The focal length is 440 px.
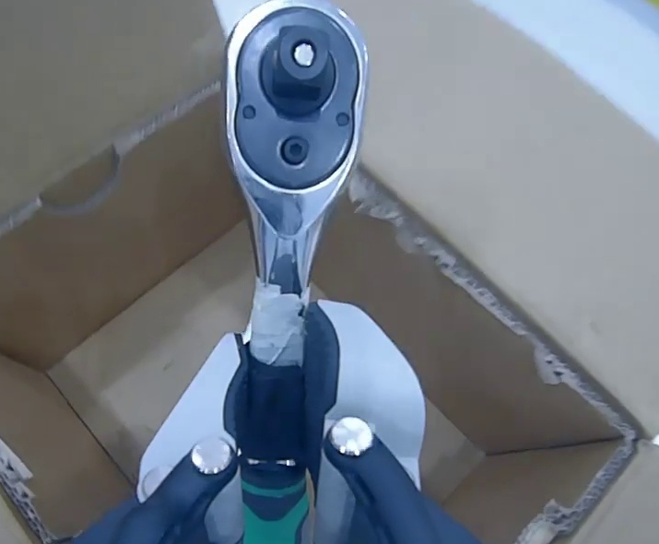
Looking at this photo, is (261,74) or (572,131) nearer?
(261,74)

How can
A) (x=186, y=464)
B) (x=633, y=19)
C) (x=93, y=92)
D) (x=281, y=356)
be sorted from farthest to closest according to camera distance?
1. (x=633, y=19)
2. (x=93, y=92)
3. (x=281, y=356)
4. (x=186, y=464)

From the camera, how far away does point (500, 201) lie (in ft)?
0.809

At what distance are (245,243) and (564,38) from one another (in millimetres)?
1656

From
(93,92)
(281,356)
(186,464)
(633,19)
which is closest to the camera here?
(186,464)

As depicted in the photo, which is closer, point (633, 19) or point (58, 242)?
point (58, 242)

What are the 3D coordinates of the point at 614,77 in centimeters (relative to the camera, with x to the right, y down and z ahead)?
(92.8, -62.8, 153.8)

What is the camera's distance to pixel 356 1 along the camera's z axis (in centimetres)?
28.2

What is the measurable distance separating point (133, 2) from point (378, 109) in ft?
0.455

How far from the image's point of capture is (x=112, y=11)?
0.223 meters

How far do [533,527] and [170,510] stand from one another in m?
0.184

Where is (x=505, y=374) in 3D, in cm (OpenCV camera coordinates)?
(10.1, 6.2, 26.3)

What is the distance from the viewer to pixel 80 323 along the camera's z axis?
0.327 metres

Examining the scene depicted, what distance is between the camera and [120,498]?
0.268 m

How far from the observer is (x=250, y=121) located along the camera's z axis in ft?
0.320

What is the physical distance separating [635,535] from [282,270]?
17.9 centimetres

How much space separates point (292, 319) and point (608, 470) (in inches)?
6.76

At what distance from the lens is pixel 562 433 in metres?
0.250

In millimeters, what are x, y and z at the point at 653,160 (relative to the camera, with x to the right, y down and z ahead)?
(176, -59, 255)

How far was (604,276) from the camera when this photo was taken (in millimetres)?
236

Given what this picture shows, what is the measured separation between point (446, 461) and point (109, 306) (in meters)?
0.290

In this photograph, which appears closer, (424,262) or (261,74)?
(261,74)

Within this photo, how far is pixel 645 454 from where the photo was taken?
0.191 m
